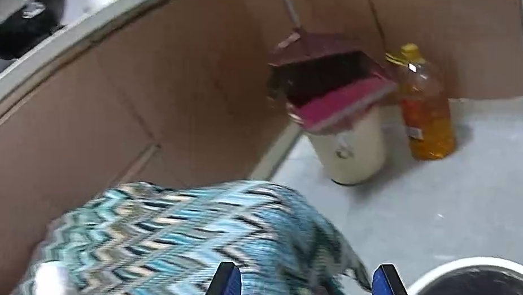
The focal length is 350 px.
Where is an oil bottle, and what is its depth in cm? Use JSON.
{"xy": [422, 92], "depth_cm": 91.2}
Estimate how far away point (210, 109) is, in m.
1.04
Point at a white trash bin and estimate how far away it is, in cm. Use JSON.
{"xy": [353, 153], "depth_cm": 100.2}
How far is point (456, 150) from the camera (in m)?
1.03
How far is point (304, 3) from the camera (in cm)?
105.4
